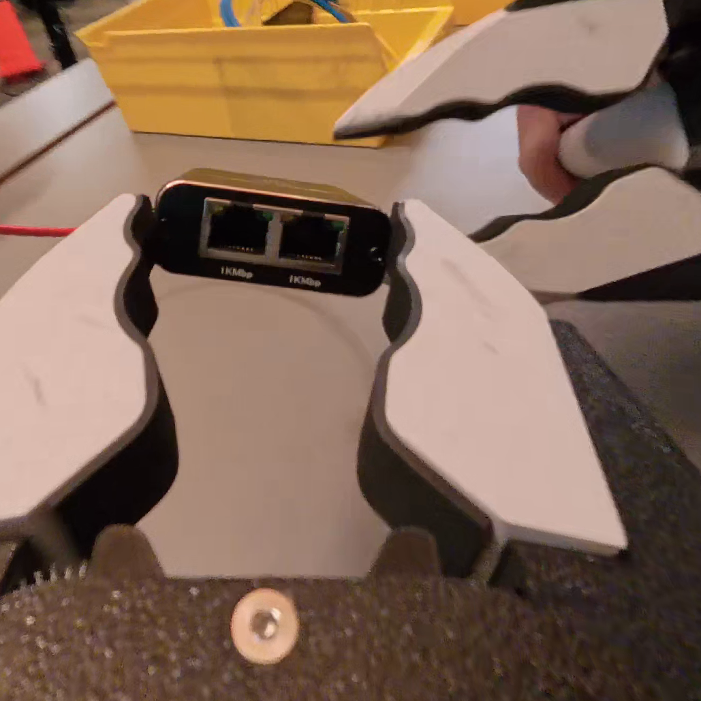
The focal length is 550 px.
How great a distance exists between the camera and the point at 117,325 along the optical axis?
8.3 cm

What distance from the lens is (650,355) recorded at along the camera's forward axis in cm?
27.8

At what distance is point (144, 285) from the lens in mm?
97

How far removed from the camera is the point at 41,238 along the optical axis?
1.262ft

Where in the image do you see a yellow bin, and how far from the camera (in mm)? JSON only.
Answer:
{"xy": [252, 69], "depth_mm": 397}

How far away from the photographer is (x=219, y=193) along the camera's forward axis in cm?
11.2

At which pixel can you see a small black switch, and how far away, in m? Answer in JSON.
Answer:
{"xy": [271, 236], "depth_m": 0.119}

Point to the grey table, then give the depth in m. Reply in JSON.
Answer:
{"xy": [263, 428], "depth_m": 0.263}

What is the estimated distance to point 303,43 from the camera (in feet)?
1.203

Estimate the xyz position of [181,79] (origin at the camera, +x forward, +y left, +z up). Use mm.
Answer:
(424, 146, 236)

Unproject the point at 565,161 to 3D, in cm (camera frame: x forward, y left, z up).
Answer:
(20.2, -7.6, 7.1)

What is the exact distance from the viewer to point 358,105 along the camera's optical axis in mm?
148

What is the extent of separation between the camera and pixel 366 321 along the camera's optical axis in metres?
0.304
